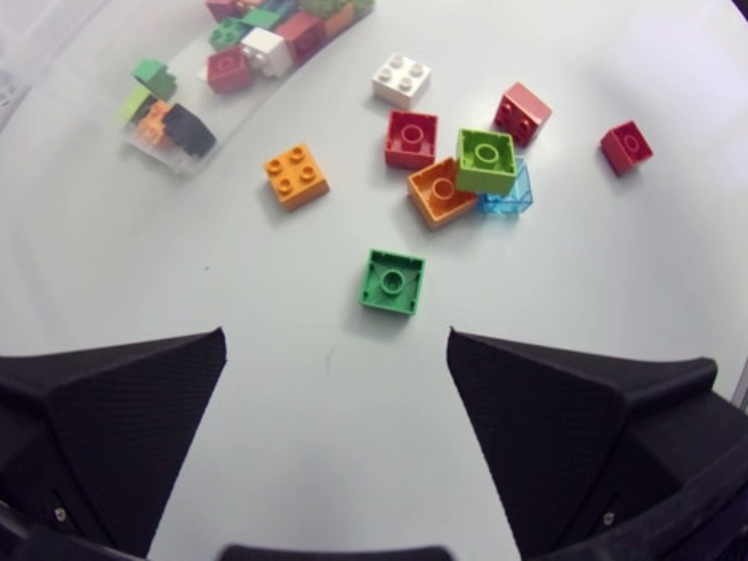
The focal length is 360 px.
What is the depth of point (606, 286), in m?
0.192
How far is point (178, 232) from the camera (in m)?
0.249
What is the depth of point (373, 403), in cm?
20.1
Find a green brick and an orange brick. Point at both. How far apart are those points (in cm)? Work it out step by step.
Green brick: pixel (390, 288), depth ≈ 20.6 cm
Orange brick: pixel (298, 183), depth ≈ 22.2 cm
Offset in the image plane ≈ 8.4 cm
Depth offset = 22.2 − 20.6 = 1.6 cm
Straight-line distance = √(offset in the image plane² + depth offset²) = √(8.4² + 1.6²) = 8.6 cm
